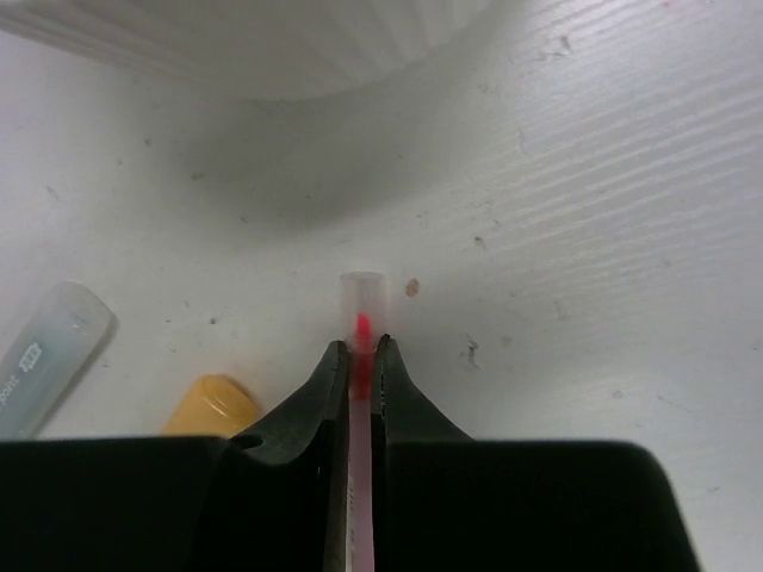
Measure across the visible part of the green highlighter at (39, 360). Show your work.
Actual size ≈ 2.3 cm
Edge pixels: (14, 342), (69, 383)
Size in the image = √((69 - 14)² + (383 - 342)²) = 69 px
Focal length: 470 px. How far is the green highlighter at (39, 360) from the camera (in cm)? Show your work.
Distance from the camera = focal length · actual size / size in the image = 470 · 2.3 / 69 = 15.7 cm
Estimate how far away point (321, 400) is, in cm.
9.4
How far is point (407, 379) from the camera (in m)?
0.107
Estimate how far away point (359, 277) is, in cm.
14.7
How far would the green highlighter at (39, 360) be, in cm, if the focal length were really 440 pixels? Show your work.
Distance from the camera = focal length · actual size / size in the image = 440 · 2.3 / 69 = 14.7 cm
